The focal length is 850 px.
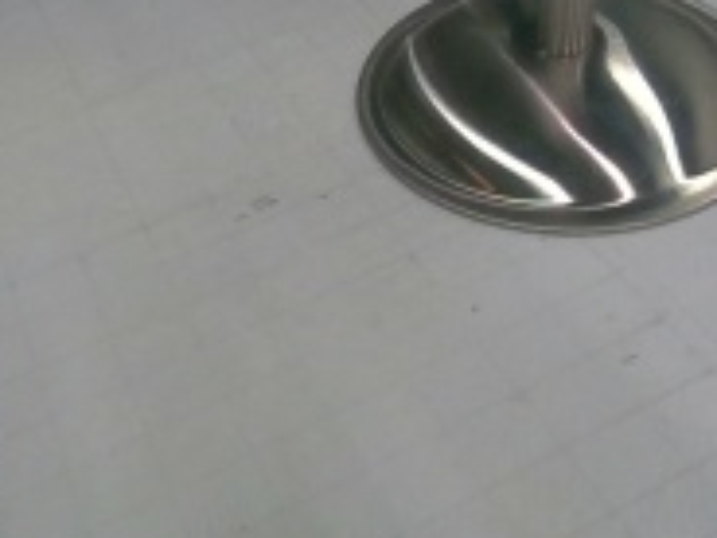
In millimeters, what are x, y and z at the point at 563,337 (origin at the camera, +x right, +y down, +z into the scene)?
(57, 19, 242)

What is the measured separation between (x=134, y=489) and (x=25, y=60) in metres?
0.223

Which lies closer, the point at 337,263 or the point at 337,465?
the point at 337,465

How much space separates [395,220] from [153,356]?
8.9 cm

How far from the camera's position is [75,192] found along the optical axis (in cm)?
30.2

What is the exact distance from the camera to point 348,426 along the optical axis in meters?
0.229

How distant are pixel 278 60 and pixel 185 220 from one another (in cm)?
9.3

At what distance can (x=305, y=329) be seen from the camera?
0.828 ft

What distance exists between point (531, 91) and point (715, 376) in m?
0.121

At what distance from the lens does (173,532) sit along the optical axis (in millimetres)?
213

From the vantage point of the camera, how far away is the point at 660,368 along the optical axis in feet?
0.766

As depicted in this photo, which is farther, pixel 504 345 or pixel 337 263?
pixel 337 263

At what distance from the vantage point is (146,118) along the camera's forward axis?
0.326 meters

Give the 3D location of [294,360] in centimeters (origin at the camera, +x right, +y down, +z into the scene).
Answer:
(-1.9, 2.6, 24.5)

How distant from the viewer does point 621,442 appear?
0.220 m

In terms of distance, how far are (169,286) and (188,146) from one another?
0.069 metres

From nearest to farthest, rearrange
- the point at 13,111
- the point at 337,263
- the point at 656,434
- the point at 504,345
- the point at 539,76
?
the point at 656,434
the point at 504,345
the point at 337,263
the point at 539,76
the point at 13,111

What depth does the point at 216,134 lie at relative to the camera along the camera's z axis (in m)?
0.316

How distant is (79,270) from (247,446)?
9.2cm

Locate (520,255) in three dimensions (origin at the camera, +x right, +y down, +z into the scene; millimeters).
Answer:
(49, -4, 264)

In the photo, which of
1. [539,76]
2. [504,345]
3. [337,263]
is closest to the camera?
[504,345]

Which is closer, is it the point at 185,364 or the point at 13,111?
the point at 185,364

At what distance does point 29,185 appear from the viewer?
0.307m
